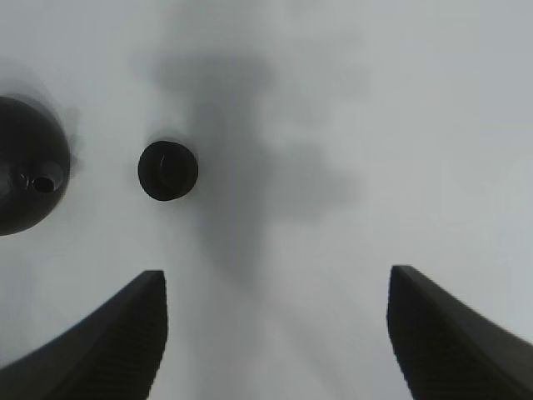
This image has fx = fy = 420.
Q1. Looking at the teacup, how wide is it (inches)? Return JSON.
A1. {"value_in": 1.8}

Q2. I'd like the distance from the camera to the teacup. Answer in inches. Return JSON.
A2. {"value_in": 12.3}

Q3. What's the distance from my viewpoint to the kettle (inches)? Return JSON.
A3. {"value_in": 11.4}

